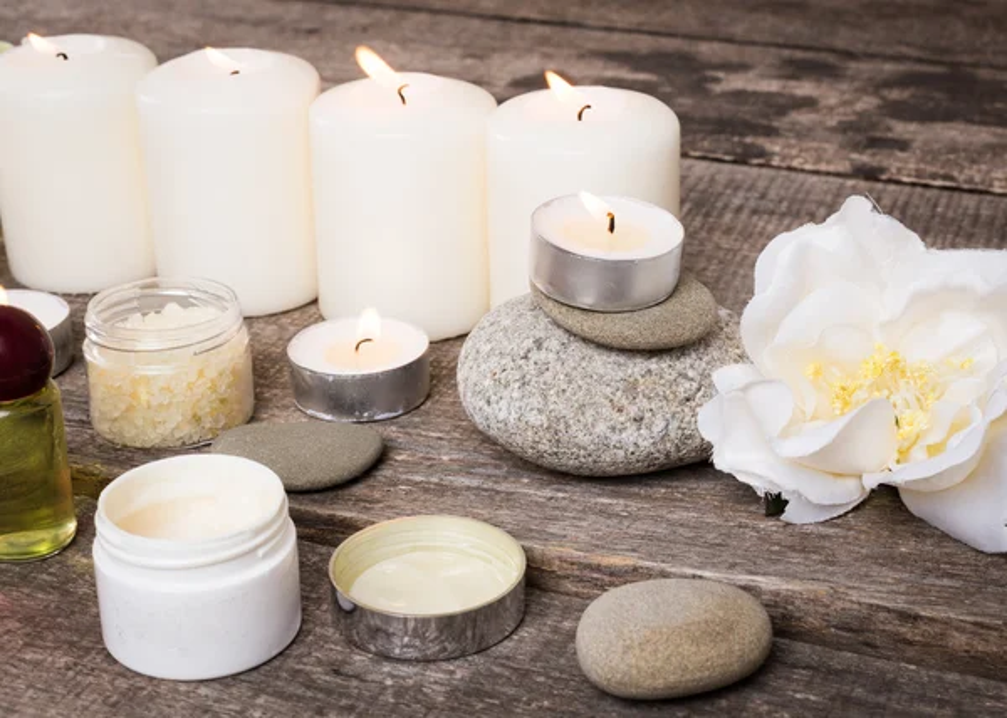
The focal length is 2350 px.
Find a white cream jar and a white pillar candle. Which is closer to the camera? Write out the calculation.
White cream jar: pixel (197, 567), depth ≈ 53.5 cm
White pillar candle: pixel (401, 197), depth ≈ 66.9 cm
Compare the depths: 53.5 < 66.9
Closer to the camera: white cream jar
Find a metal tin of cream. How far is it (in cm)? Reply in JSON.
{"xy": [427, 589], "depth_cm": 56.7}
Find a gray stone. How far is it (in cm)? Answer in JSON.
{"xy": [589, 393], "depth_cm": 59.9}
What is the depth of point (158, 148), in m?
0.688
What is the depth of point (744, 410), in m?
0.570
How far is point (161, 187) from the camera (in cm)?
69.5
